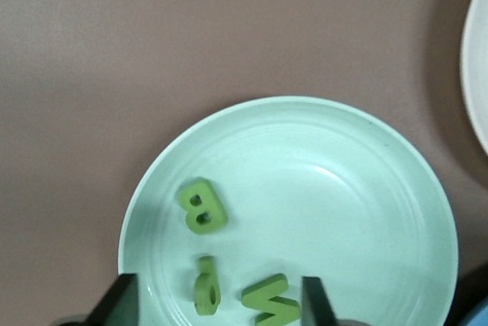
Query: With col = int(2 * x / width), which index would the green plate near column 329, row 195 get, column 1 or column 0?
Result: Column 1.
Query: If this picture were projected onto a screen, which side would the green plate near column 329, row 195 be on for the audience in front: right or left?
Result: Right.
